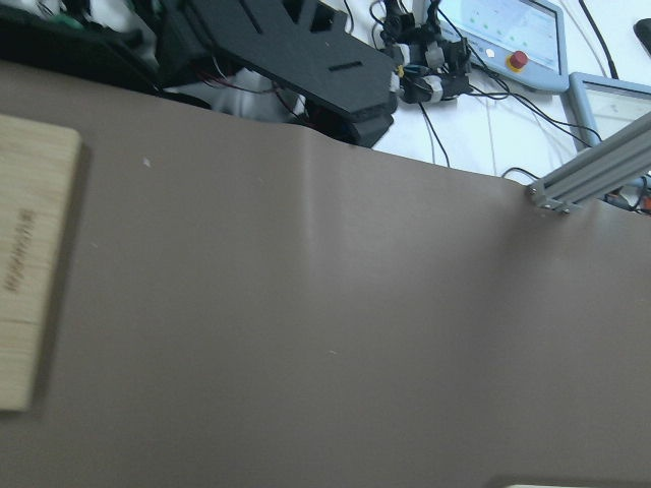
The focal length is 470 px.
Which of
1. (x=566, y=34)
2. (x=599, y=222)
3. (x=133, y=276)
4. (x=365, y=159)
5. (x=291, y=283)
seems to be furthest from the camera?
(x=566, y=34)

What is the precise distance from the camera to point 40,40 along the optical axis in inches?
16.93

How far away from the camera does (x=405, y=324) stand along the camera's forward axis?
0.50 meters

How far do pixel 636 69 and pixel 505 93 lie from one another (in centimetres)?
36.7

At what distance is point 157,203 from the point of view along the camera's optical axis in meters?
0.45

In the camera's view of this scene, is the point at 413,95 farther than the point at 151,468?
Yes

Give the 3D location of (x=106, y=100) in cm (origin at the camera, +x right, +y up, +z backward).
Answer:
(-21.7, 14.5, -46.7)

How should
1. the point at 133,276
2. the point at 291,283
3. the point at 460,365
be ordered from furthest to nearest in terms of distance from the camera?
the point at 460,365 → the point at 291,283 → the point at 133,276

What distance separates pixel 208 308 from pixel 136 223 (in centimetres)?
10.4

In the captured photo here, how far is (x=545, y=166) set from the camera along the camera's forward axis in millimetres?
766

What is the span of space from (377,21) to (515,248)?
0.42 m

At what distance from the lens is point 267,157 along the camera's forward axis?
509 millimetres

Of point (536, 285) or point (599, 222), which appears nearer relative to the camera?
point (536, 285)

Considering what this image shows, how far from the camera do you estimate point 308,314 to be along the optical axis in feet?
1.53

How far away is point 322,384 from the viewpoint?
17.69 inches

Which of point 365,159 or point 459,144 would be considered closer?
point 365,159

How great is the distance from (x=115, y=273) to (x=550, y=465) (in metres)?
0.48

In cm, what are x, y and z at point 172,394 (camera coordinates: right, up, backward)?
(-13.0, -12.6, -40.2)

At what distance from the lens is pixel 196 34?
0.47 metres

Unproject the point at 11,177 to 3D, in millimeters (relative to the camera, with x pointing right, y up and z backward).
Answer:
(-266, 59, -399)

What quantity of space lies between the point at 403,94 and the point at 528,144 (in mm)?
233

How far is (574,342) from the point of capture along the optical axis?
0.57m

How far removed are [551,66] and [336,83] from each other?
519 mm
